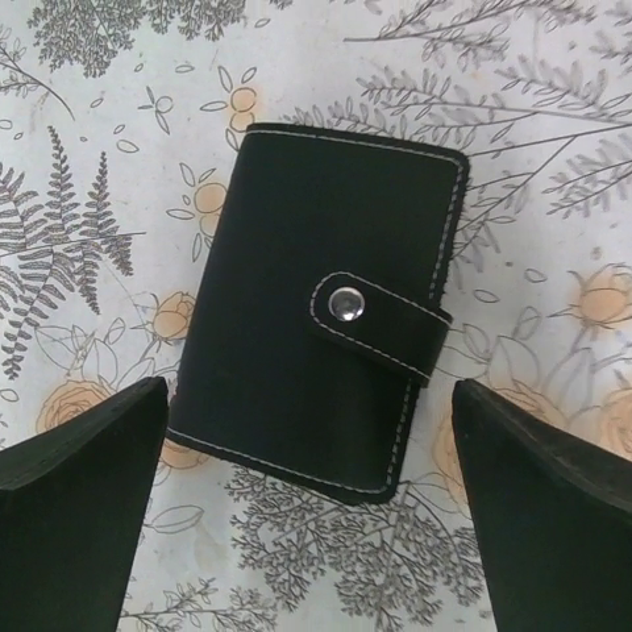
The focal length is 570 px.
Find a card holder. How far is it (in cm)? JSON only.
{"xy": [317, 329], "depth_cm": 16.3}
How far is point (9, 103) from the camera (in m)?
0.228
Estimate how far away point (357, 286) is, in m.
0.159
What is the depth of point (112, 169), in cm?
21.3
